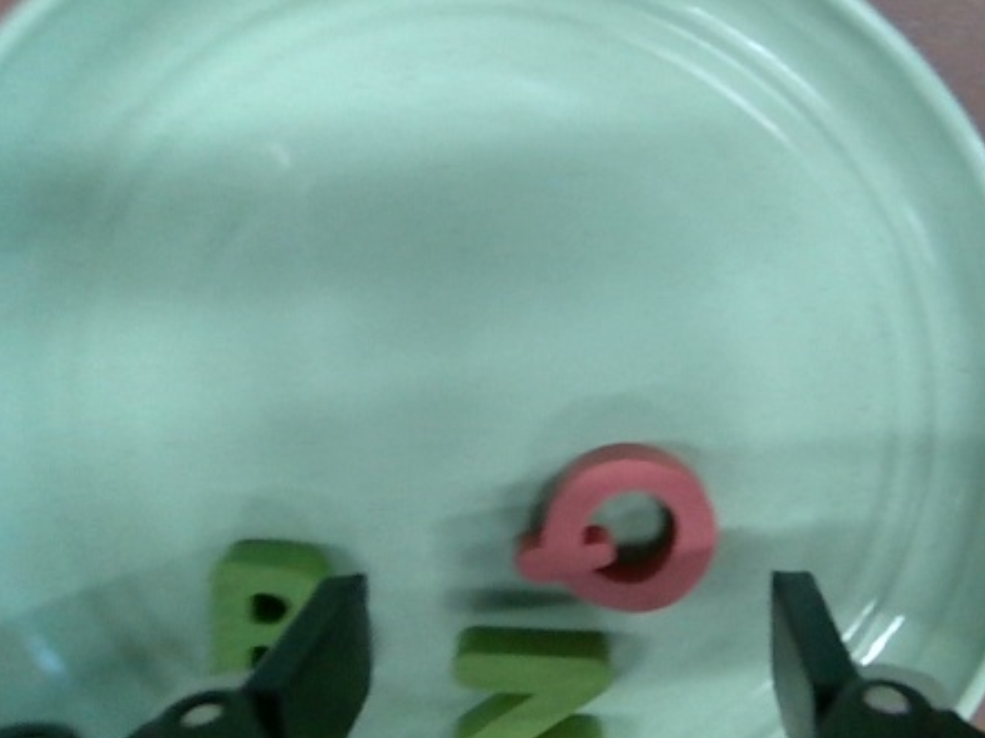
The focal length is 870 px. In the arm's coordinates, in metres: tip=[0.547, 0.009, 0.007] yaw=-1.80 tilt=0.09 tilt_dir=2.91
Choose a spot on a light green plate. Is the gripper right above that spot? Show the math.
Light green plate: at (400, 179)
Where the gripper would land: (568, 599)
Offset right in the image ≈ -0.028 m
Offset up in the image ≈ 0.081 m
Image right, in the arm's axes = (cos(yaw), sin(yaw)) = (cos(-1.80), sin(-1.80)) = (-0.227, -0.974)
Image up, in the arm's axes = (-sin(yaw), cos(yaw)) = (0.974, -0.227)
Move = offset right * image right + offset up * image up = -0.028 * (-0.227, -0.974) + 0.081 * (0.974, -0.227) = (0.085, 0.009) m
Target = tip + move = (0.547, 0.009) + (0.085, 0.009) = (0.632, 0.018) m
Distance to move = sqrt(0.085^2 + 0.009^2) = 0.085 m
Lined up (within 0.02 m)? 0.085 >= 0.02, so no
